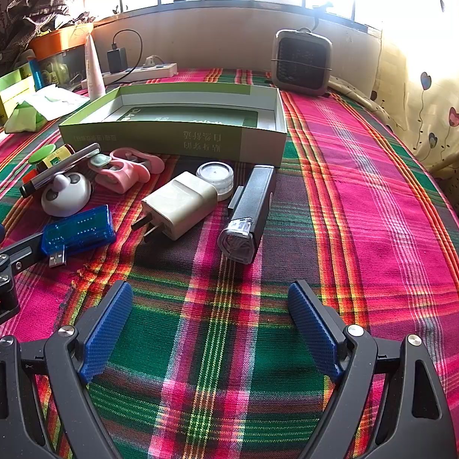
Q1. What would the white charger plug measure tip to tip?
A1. ~0.051 metres

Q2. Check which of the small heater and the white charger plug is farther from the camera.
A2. The small heater

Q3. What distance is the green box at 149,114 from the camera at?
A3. ~0.285 metres

